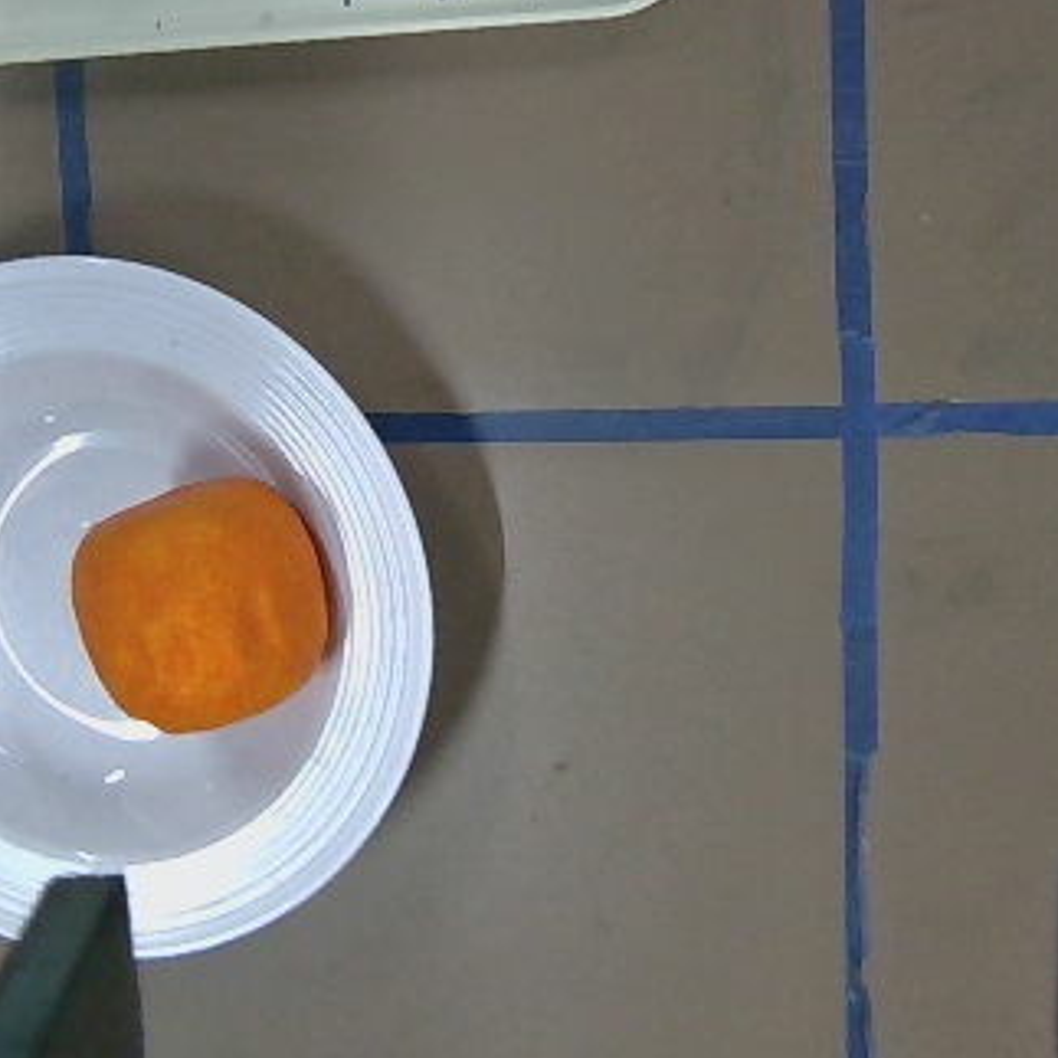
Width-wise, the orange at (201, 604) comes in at 7 cm.
